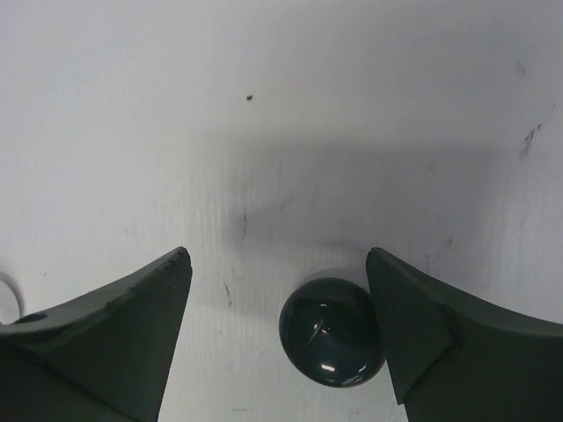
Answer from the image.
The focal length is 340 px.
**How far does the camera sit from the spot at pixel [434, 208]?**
14.1 centimetres.

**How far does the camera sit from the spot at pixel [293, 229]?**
16.6 centimetres.

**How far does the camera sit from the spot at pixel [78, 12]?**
19.5 centimetres.

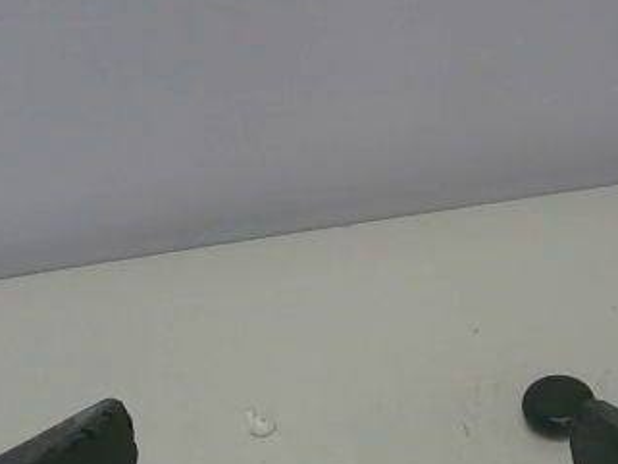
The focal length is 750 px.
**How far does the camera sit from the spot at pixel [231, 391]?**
60.6 centimetres.

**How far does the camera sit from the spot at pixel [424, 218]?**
74.2 centimetres.

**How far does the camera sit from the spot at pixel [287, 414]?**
56.8 centimetres.

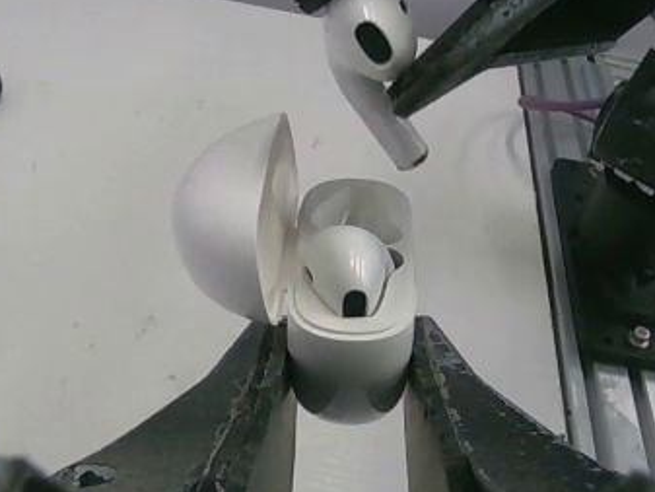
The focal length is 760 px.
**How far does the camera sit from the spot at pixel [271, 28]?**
69.2 centimetres.

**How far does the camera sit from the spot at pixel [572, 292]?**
49.1 centimetres.

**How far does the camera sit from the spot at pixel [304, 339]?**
11.5 centimetres.

